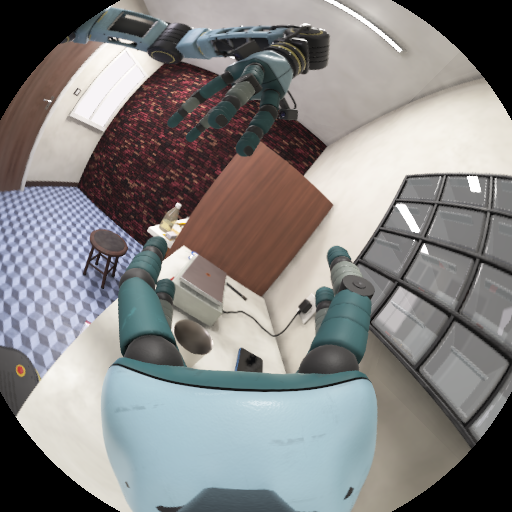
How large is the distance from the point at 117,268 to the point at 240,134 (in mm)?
1981

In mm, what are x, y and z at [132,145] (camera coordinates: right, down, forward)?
(-1631, -1459, 1567)

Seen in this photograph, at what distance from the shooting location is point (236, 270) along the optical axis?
2.815ft

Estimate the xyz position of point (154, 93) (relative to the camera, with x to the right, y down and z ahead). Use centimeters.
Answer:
(-141.5, -226.5, 136.7)

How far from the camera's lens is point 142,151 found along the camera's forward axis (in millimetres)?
1619

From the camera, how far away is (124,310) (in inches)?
1.84

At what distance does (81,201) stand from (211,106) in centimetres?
216.9

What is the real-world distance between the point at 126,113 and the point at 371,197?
3.039 metres

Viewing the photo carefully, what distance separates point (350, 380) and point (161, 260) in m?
0.109

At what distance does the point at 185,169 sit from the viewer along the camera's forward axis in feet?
5.812

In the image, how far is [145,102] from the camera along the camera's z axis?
4.564ft

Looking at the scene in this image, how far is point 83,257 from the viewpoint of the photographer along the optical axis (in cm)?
101.1

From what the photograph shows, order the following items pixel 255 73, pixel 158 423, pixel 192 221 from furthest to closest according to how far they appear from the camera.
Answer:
1. pixel 192 221
2. pixel 255 73
3. pixel 158 423

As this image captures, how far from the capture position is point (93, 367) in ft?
0.419

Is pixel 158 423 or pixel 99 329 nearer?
pixel 158 423

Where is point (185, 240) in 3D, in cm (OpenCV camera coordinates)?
(-34.0, -7.5, 79.2)

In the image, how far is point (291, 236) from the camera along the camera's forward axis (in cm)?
84.0

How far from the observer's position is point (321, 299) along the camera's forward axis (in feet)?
0.403

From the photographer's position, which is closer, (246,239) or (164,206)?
(246,239)

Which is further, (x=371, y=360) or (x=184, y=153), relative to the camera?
(x=184, y=153)

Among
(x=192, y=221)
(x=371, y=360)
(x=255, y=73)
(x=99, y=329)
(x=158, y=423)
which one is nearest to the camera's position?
(x=158, y=423)

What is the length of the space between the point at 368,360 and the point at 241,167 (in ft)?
2.734
